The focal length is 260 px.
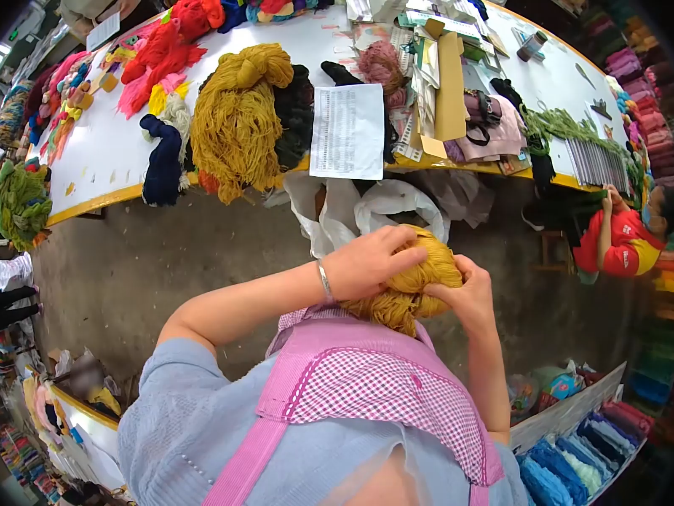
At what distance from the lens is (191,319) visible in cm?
28.6

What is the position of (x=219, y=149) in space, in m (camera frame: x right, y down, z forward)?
(-0.277, -0.250, 0.536)

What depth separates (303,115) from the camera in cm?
63.3

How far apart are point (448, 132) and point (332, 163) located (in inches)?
13.77

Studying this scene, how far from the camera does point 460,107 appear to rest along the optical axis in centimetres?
58.2

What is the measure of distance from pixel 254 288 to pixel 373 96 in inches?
24.96

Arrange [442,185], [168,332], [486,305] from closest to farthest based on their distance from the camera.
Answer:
[168,332], [486,305], [442,185]

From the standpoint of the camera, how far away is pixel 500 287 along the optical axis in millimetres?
1419

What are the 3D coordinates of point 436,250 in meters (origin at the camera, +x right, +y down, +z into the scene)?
(0.139, -0.004, 0.343)

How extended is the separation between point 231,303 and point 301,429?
18.4cm

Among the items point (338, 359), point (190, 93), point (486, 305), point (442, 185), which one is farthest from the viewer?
point (442, 185)

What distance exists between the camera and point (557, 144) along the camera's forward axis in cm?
76.6

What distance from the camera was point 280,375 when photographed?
0.21 metres

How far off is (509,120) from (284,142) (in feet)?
2.41

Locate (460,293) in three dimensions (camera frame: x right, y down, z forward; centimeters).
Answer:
(17.2, 5.5, 32.9)

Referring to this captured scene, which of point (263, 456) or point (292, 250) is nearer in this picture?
point (263, 456)

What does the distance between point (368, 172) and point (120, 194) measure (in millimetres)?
925

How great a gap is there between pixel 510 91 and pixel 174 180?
1.29m

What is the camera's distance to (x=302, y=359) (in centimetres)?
23.4

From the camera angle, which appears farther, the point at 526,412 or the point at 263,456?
the point at 526,412

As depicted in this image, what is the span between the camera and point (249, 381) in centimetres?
19.0

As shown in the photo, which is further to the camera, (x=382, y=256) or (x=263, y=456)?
(x=382, y=256)

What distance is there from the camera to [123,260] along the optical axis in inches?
54.38
